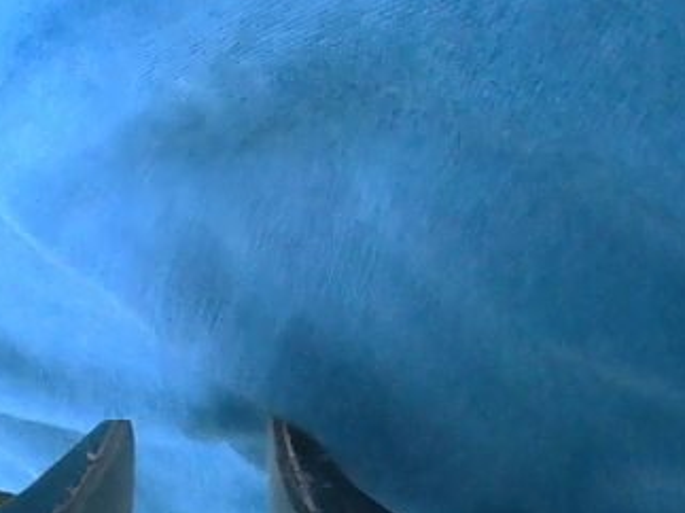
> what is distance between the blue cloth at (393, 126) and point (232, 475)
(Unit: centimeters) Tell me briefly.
It comes to 8.7 centimetres.
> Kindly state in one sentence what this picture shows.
The picture shows a close view of blue fabric with the tips of a gripper at the lower edge.
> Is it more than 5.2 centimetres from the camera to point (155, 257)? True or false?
true
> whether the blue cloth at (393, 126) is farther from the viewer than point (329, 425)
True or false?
false
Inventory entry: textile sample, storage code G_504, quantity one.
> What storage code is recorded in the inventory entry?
The recorded storage code is G_504.
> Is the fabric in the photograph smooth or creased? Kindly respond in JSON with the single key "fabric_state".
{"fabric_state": "creased"}
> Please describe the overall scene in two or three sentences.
A blue fabric with soft folds and creases fills almost the entire view. The tips of two gripper fingers, greyish with dark worn-looking patches, are visible along the bottom edge towards the left.
